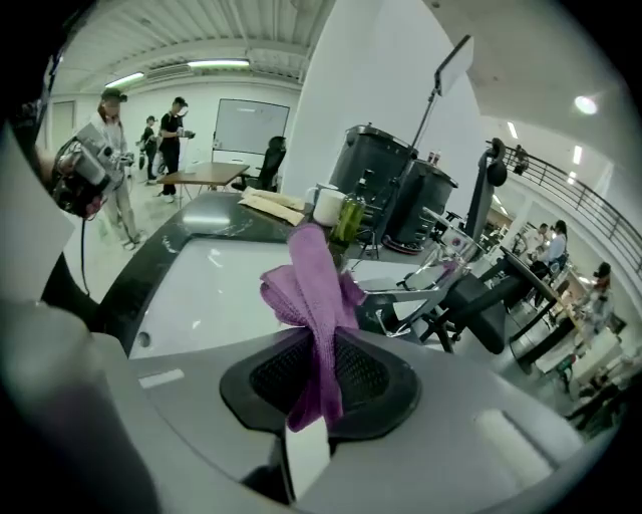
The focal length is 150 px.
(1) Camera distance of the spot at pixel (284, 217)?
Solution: approximately 397 mm
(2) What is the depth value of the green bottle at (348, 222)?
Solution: approximately 350 mm
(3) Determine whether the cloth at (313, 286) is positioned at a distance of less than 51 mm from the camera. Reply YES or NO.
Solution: NO
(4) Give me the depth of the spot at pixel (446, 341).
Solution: approximately 674 mm
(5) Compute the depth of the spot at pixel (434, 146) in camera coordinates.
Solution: approximately 1398 mm
